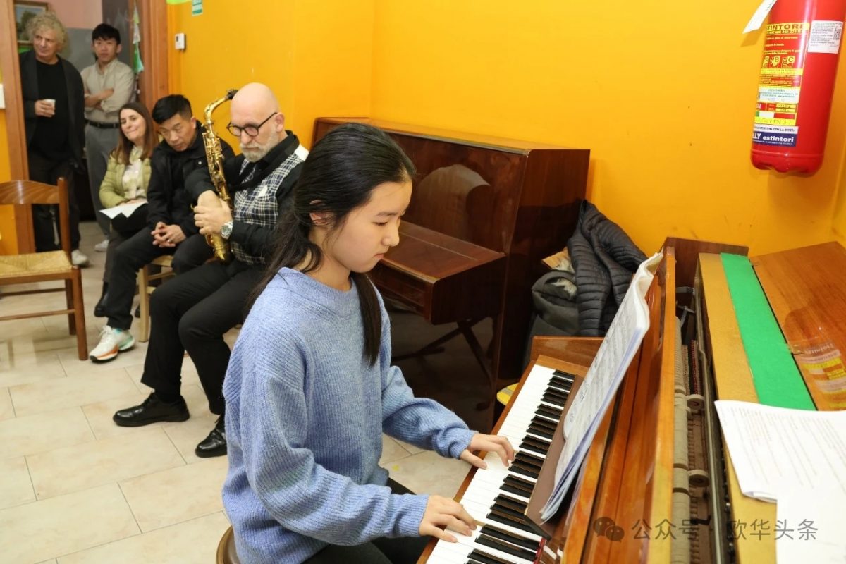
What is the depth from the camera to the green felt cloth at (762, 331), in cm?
106.6
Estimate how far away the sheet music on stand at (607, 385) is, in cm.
98.1
